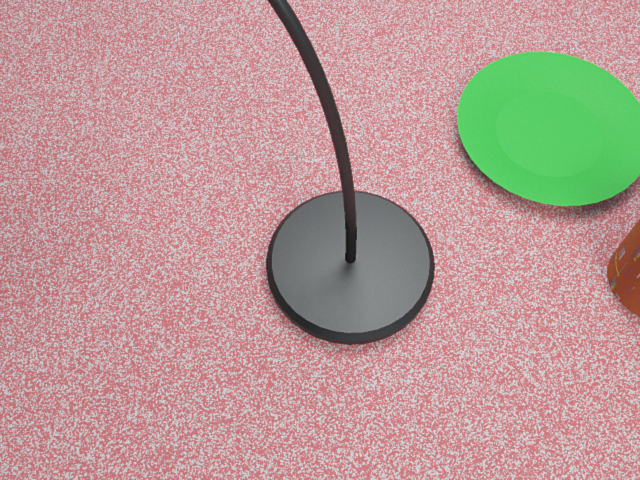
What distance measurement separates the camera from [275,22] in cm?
75.3

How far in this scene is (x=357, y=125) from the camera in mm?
692

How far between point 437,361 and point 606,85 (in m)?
0.32

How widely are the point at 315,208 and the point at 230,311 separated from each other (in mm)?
112

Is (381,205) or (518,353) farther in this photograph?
(381,205)

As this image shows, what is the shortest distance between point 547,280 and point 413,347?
0.13 m

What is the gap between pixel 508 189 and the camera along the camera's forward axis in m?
0.64

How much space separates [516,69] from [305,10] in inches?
8.71

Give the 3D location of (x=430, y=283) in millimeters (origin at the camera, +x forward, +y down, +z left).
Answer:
(598, 35, -89)

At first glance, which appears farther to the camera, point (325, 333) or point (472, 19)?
point (472, 19)

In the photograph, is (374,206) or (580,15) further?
(580,15)

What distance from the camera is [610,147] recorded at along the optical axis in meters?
0.67

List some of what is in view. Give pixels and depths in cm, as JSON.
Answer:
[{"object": "plate", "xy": [551, 128], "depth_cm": 68.6}]

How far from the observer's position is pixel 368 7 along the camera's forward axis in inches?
30.06

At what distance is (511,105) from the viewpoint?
2.291 ft

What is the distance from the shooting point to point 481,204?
0.65 m

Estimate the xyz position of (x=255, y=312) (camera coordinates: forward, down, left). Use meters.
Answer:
(0.601, 0.059, 0.052)

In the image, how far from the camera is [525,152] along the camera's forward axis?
2.207 feet
